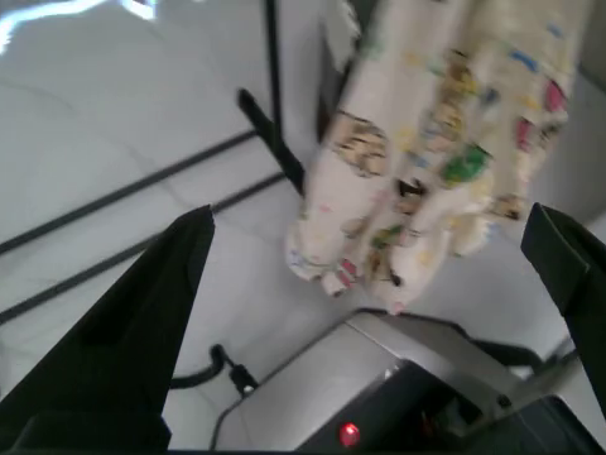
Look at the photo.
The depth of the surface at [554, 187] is 99 centimetres.
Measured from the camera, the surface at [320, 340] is 57 centimetres away.
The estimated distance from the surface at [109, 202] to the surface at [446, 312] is 77 centimetres.
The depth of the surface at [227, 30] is 120 centimetres.
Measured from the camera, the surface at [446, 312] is 84 centimetres away.
